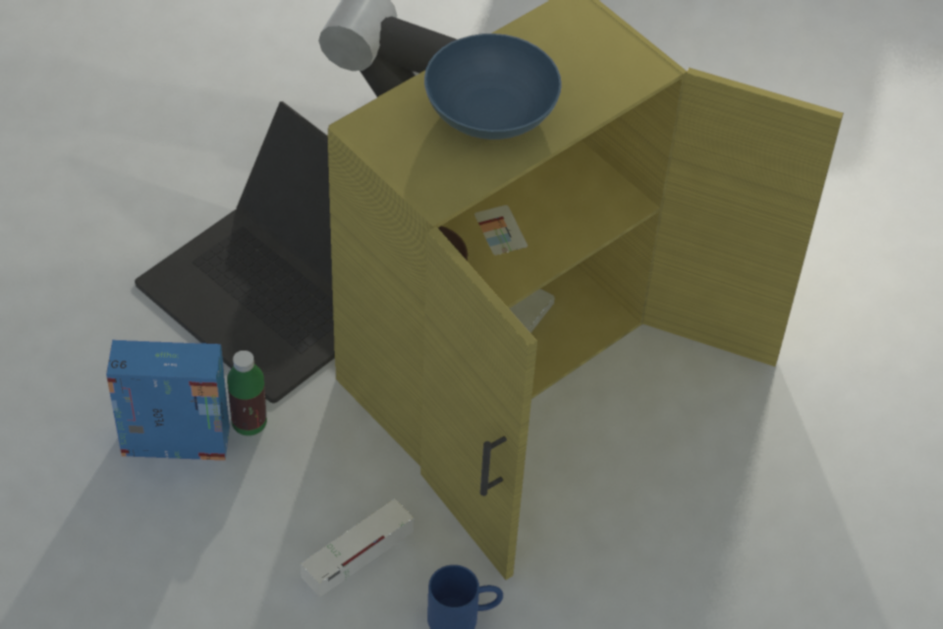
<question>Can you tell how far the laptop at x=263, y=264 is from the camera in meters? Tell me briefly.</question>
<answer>Approximately 3.20 m.</answer>
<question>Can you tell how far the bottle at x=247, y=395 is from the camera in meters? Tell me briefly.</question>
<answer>Approximately 2.92 m.</answer>
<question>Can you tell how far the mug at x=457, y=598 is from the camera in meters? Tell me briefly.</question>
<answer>Approximately 2.84 m.</answer>
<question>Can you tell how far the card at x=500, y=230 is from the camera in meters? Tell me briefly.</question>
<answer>Approximately 2.90 m.</answer>
